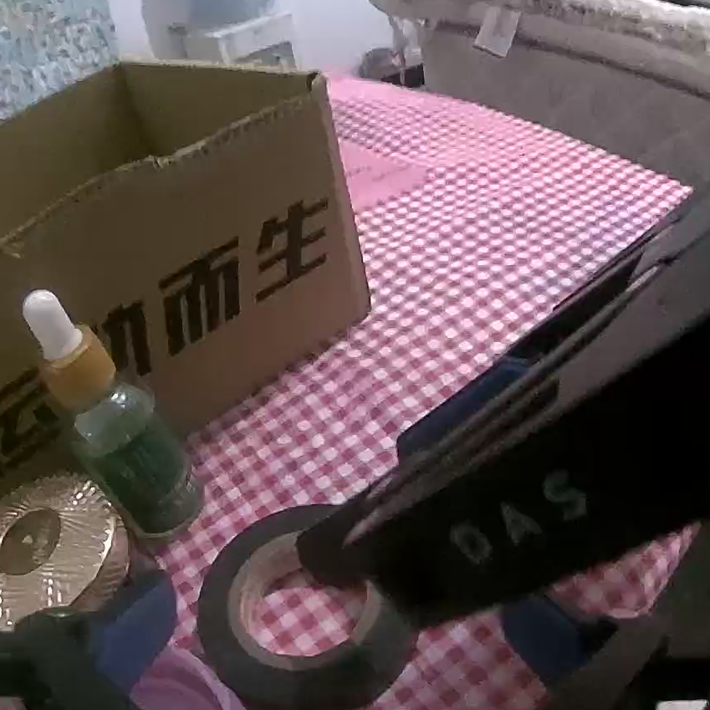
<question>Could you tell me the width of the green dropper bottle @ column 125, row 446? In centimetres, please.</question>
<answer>approx. 2.5 centimetres</answer>
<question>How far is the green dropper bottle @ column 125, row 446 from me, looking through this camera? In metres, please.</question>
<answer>approx. 0.180 metres</answer>
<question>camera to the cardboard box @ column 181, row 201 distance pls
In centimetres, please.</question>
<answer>approx. 18.0 centimetres</answer>
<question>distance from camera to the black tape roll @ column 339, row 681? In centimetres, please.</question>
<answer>approx. 15.5 centimetres</answer>
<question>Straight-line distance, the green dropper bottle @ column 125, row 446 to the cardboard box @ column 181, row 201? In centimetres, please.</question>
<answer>approx. 7.8 centimetres</answer>
